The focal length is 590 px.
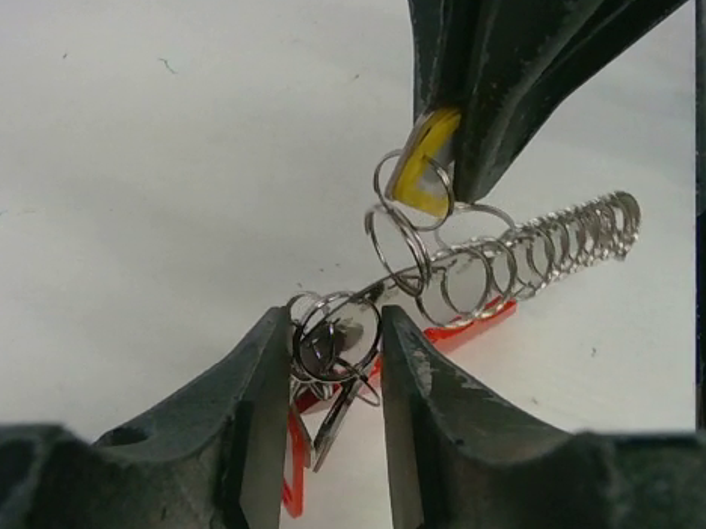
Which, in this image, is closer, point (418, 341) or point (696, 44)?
point (418, 341)

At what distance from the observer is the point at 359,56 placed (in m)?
0.366

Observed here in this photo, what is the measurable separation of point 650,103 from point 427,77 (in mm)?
337

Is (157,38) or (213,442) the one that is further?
(157,38)

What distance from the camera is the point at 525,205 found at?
12.00 inches

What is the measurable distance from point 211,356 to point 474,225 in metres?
0.141

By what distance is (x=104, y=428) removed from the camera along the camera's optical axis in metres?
0.207

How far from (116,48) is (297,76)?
10.8 cm

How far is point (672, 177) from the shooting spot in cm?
33.4

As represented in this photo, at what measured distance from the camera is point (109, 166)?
28.2 cm

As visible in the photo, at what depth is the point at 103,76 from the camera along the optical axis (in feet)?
1.058

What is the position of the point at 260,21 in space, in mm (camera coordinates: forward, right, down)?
(376, -60, -158)

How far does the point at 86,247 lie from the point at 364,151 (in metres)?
0.145

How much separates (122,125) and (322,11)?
0.555ft

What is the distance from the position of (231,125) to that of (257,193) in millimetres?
52

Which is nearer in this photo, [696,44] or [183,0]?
[183,0]

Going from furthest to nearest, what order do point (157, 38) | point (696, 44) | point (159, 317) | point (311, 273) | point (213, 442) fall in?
1. point (696, 44)
2. point (157, 38)
3. point (311, 273)
4. point (159, 317)
5. point (213, 442)

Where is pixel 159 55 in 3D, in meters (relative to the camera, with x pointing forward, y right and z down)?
(0.341, -0.115, -0.124)

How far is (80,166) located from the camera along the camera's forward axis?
0.917 feet

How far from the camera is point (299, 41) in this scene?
1.205 ft

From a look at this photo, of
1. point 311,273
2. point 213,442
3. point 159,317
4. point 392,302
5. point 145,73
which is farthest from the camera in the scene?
point 145,73

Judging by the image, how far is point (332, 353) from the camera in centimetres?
14.2

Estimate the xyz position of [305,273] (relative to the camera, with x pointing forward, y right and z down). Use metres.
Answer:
(0.260, -0.021, 0.004)
